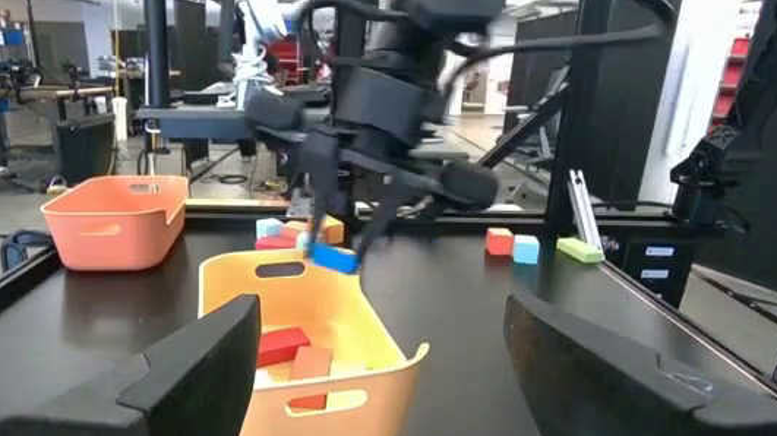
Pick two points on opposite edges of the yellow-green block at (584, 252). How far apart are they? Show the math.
Actual span ≈ 6.3 cm
Edge pixels: (560, 240), (600, 261)
Apparent span = sqrt((600 - 560)^2 + (261 - 240)^2) = 45 px
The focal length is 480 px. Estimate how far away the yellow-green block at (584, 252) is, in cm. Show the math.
Distance from the camera = focal length * actual span / apparent span = 480 * 6.3 / 45 = 67.2 cm
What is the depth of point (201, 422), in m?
0.073
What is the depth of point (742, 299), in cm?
245.6
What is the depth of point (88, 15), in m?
4.208
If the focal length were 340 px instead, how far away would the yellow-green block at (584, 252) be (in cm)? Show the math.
Distance from the camera = focal length * actual span / apparent span = 340 * 6.3 / 45 = 47.6 cm
